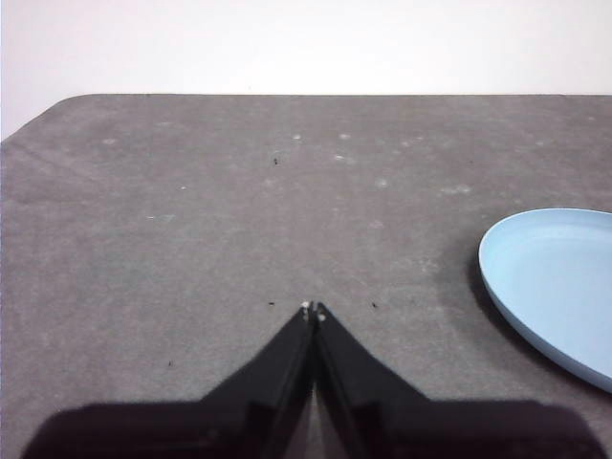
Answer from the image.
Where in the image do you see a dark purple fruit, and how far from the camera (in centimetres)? no dark purple fruit visible
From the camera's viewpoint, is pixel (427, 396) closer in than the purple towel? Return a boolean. no purple towel visible
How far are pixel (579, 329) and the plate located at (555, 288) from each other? 3.9 cm
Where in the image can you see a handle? not in view
